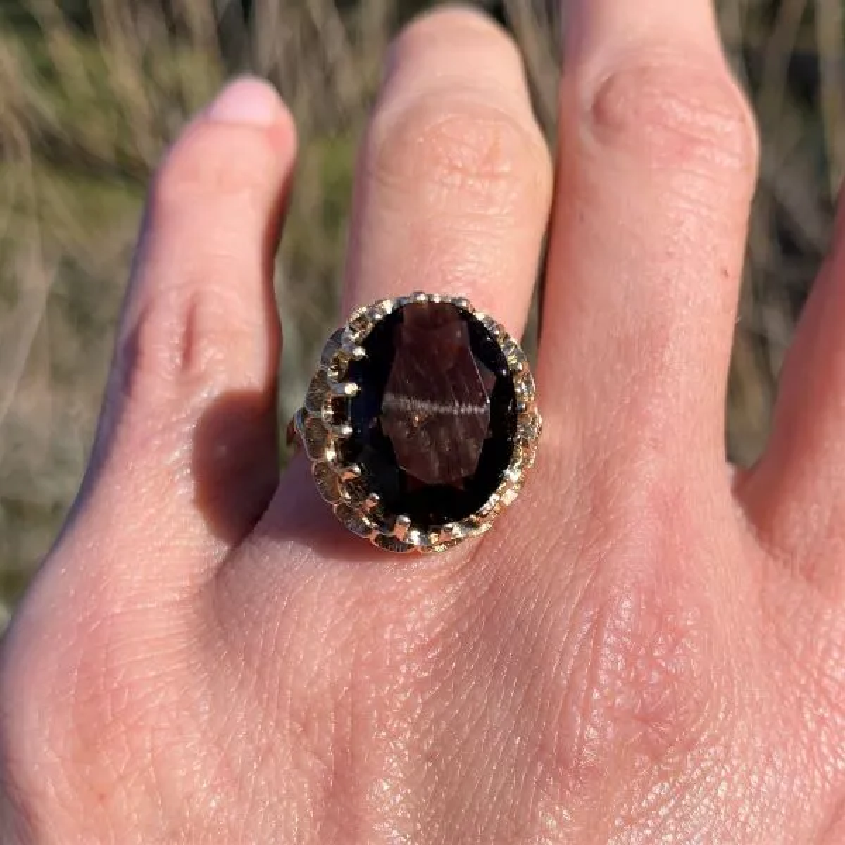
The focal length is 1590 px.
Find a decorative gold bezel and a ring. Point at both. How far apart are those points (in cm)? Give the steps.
Decorative gold bezel: at (349, 478), depth ≈ 15.4 cm
Ring: at (418, 423), depth ≈ 15.1 cm
Offset in the image plane ≈ 0.9 cm
Depth offset = 15.4 - 15.1 = 0.3 cm
Total distance = sqrt(offset in the image plane^2 + depth offset^2) = sqrt(0.9^2 + 0.3^2) = 0.9 cm
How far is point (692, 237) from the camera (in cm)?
17.2
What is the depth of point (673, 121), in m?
0.177
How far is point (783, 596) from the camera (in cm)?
16.4
